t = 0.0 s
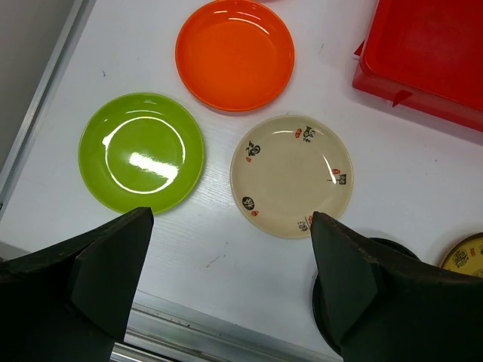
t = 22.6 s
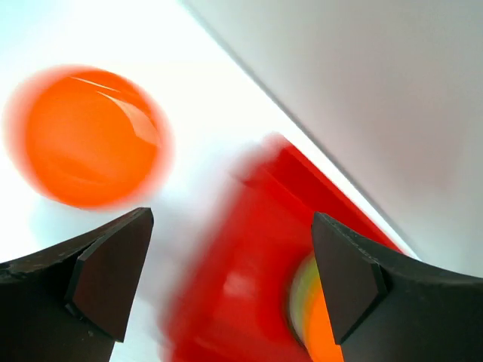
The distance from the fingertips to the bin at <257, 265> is 0.304 m.
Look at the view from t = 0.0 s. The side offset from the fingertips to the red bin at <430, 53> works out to 0.258 m to the right.
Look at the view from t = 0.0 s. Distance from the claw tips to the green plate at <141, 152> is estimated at 0.250 m.
